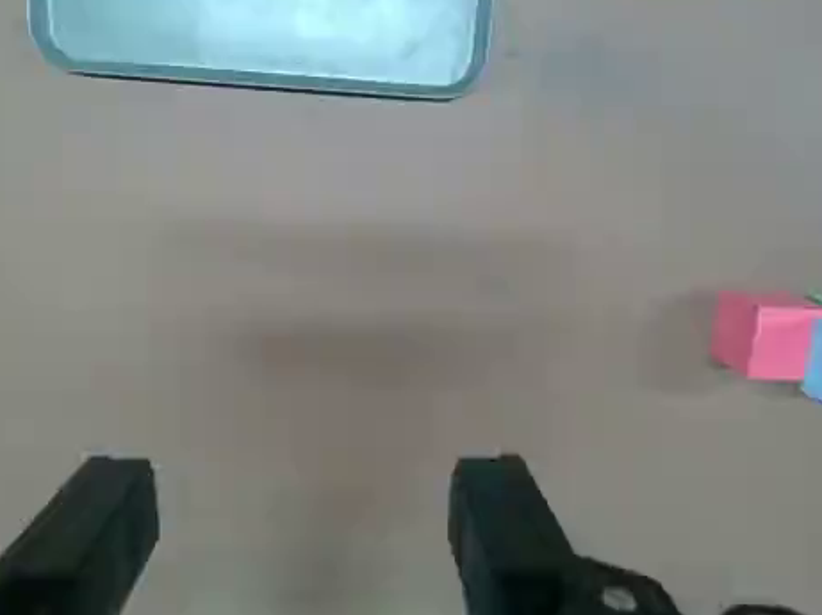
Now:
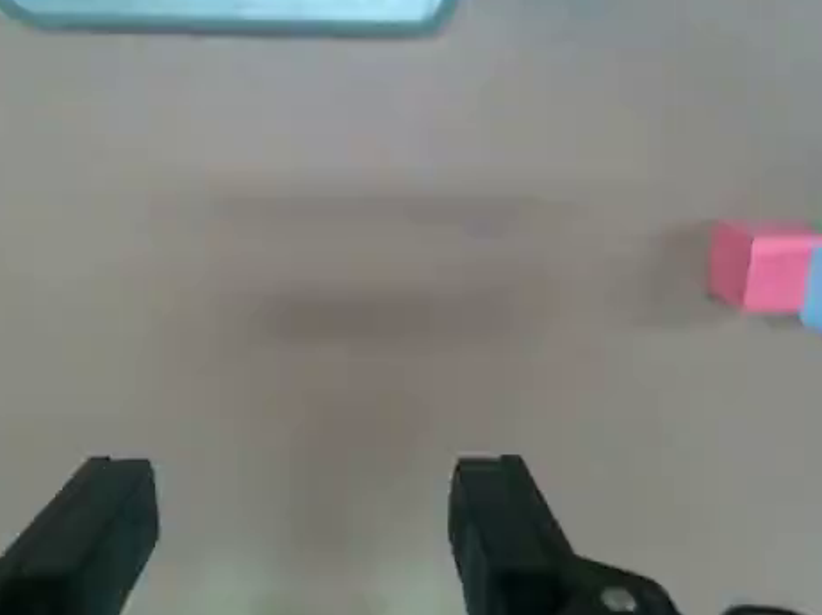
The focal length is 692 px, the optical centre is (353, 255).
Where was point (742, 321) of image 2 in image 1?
[747, 391]
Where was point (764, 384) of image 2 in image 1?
[764, 452]
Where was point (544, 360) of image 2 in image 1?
[551, 420]
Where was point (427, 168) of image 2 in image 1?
[445, 227]
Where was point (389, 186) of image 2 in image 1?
[408, 242]
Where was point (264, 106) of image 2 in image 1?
[291, 159]
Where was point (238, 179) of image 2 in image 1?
[260, 228]
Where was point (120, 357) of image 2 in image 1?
[130, 399]
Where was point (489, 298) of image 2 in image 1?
[499, 356]
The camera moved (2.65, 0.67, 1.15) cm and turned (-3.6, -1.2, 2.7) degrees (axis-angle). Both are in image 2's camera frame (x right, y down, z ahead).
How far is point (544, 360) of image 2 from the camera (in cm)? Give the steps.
Match in image 1: (551, 420)
Lens distortion: small
Corrected for the turn = (551, 420) rotated by (3.6, 1.2, -2.7) degrees = (571, 366)
Parallax in x = 571 - 544 = 27 px
Pixels from centre = 571 - 353 = 218 px
Depth = (focal length · move right - pixels from centre · move ahead) / parallax = (692 · 2.65 - 218 · 1.15) / 27 = (1833.8 - 250.7) / 27 = 1583.1 / 27 = 58.6 cm
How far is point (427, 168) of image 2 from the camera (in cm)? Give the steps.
Match in image 1: (445, 227)
Lens distortion: small
Corrected for the turn = (445, 227) rotated by (3.6, 1.2, -2.7) degrees = (458, 178)
Parallax in x = 458 - 427 = 31 px
Pixels from centre = 458 - 353 = 105 px
Depth = (focal length · move right - pixels from centre · move ahead) / parallax = (692 · 2.65 - 105 · 1.15) / 31 = (1833.8 - 120.75) / 31 = 1713.05 / 31 = 55.3 cm
